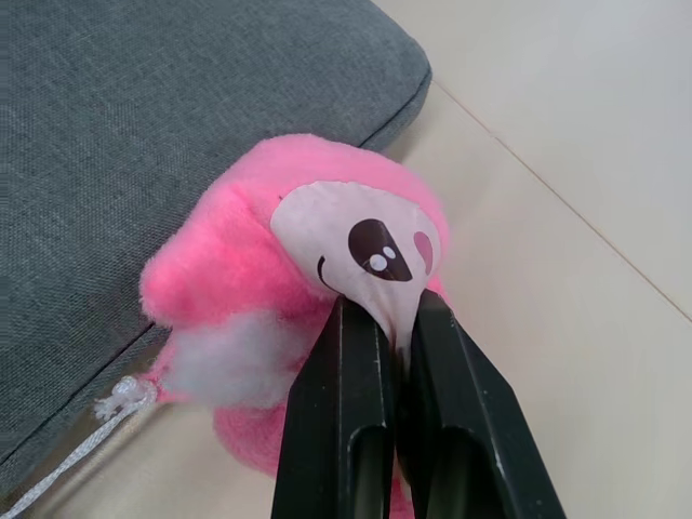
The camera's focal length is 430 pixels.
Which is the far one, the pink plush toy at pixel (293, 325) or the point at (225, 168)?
The point at (225, 168)

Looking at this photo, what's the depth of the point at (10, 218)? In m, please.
0.099 meters

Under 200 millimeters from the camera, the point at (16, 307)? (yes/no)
Yes

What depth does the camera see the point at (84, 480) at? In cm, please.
12.1 centimeters

